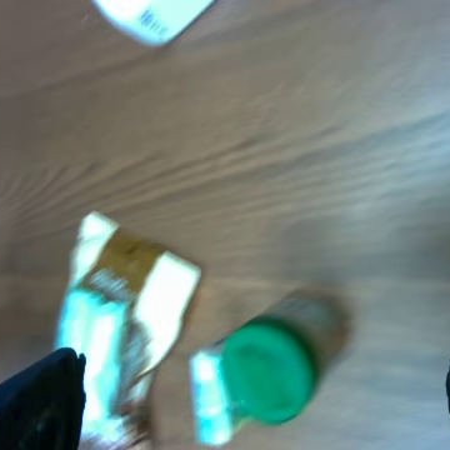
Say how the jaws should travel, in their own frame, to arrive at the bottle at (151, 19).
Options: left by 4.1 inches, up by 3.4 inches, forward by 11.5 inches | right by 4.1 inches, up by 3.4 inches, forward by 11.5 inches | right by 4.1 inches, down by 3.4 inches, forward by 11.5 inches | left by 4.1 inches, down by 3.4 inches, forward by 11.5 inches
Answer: left by 4.1 inches, up by 3.4 inches, forward by 11.5 inches
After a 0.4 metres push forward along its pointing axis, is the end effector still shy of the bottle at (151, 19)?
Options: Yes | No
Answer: No
